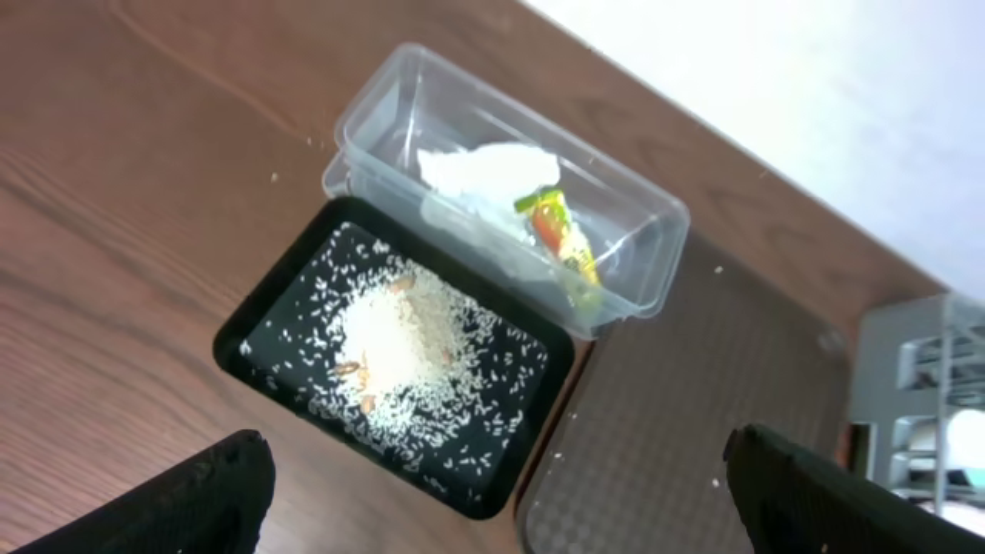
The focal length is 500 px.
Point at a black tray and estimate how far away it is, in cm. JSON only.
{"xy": [477, 491], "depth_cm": 44.0}
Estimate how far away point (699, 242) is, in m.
0.608
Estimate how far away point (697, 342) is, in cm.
55.9
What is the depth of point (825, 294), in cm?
64.1
